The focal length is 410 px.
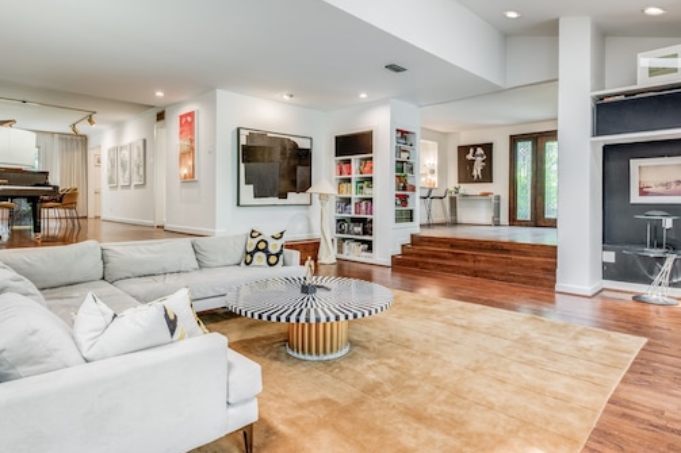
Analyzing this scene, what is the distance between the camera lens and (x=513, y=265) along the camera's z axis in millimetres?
5863

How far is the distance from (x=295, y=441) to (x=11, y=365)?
48.7 inches

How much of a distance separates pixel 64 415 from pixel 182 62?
4.45 meters

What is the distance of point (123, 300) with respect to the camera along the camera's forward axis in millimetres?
3072

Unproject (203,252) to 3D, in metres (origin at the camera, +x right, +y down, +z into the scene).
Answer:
(-1.45, 0.26, 4.28)

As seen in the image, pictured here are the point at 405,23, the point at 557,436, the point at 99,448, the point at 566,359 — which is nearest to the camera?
the point at 99,448

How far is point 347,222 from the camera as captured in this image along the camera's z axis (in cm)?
772

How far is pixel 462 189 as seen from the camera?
36.1ft

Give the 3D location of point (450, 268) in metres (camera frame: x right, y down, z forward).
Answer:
(1.67, 0.63, 6.38)

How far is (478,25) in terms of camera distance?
5.29 meters

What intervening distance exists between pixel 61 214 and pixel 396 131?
31.1 ft

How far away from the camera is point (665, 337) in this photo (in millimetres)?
3628

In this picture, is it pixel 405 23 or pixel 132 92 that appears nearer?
pixel 405 23

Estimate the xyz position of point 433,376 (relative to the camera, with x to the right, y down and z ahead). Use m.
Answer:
(0.60, 0.97, 2.74)

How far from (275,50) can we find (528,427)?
13.4 ft

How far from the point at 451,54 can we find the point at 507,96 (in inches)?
117

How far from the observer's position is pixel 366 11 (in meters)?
3.65

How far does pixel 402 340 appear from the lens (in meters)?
3.39

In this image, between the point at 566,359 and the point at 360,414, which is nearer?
the point at 360,414

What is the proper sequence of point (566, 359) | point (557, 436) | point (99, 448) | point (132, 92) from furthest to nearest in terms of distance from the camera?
1. point (132, 92)
2. point (566, 359)
3. point (557, 436)
4. point (99, 448)

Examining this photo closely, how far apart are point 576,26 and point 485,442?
4.89 meters

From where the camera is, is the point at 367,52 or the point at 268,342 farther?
the point at 367,52

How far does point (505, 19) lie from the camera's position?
17.1 feet
